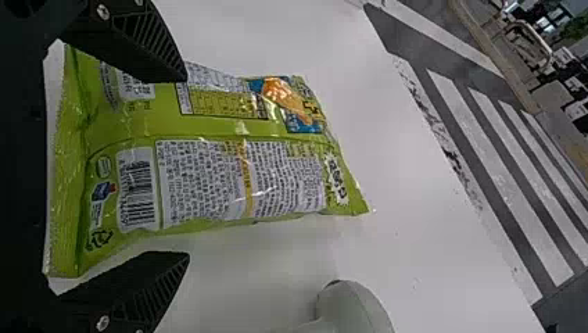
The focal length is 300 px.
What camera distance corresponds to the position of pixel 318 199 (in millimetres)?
243

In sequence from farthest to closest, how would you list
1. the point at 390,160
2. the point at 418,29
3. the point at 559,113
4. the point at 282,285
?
the point at 559,113 → the point at 418,29 → the point at 390,160 → the point at 282,285

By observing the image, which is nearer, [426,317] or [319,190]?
[319,190]

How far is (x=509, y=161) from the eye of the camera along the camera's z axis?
3214mm

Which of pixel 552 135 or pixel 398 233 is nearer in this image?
pixel 398 233

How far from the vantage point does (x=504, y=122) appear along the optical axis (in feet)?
12.788

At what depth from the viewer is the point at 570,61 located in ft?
22.565

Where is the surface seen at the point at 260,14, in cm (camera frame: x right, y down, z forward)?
(-5.6, -21.6, 43.1)

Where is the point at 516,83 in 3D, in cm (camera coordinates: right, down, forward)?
(399.7, -149.3, 547.9)

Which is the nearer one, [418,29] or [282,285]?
[282,285]

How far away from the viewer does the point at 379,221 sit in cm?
33.7

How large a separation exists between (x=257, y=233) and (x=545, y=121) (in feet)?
22.901

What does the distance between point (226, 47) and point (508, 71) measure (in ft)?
22.520

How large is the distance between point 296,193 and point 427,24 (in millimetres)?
4973

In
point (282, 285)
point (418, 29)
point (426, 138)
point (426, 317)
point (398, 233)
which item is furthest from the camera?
point (418, 29)

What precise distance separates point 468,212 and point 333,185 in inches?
12.13

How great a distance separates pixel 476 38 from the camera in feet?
19.772

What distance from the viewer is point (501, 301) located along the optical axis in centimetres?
39.0

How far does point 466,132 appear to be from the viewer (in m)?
2.919

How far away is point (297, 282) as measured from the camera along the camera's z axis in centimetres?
24.3

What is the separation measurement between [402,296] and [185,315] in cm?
21.1

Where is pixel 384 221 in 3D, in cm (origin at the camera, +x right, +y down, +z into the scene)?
(9.8, 6.4, 34.3)

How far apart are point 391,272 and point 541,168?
4564 millimetres
